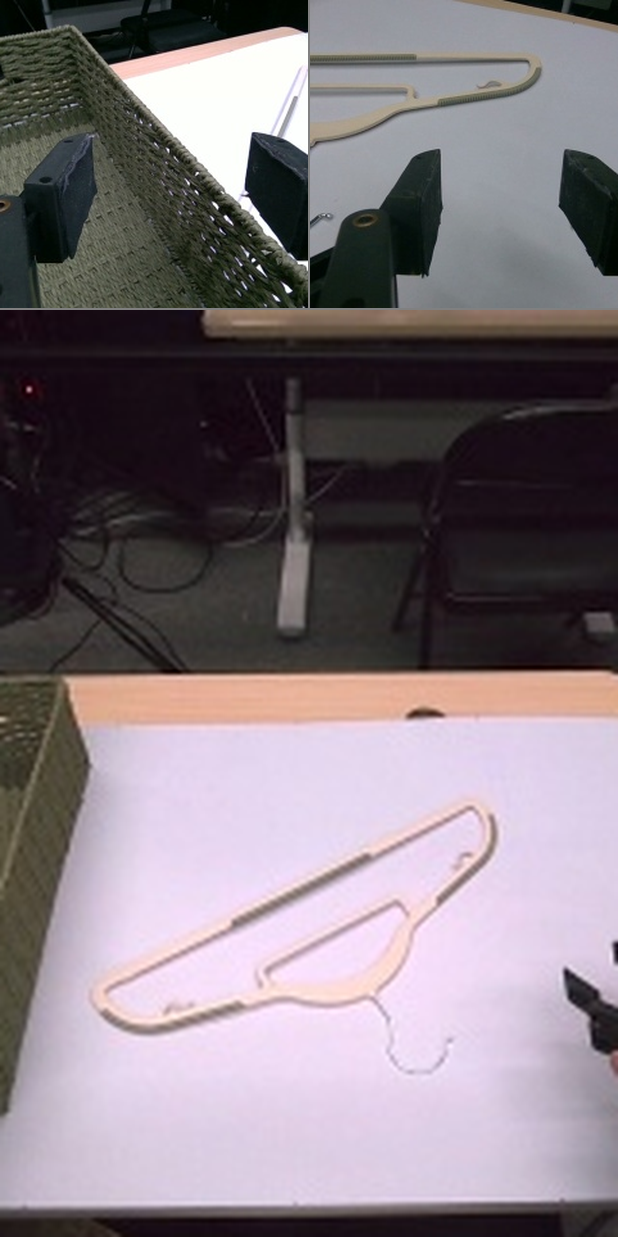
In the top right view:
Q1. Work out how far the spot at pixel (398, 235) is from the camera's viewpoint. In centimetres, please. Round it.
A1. 8 cm.

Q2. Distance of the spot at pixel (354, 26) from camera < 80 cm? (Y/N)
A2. Y

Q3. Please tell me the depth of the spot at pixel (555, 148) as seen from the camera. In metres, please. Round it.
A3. Maybe 0.22 m.

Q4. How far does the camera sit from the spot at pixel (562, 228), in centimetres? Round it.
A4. The camera is 17 cm from the spot at pixel (562, 228).

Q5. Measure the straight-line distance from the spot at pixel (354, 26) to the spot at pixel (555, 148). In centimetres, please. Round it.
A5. My estimate is 32 cm.

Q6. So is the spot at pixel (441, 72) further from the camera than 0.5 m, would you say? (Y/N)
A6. N

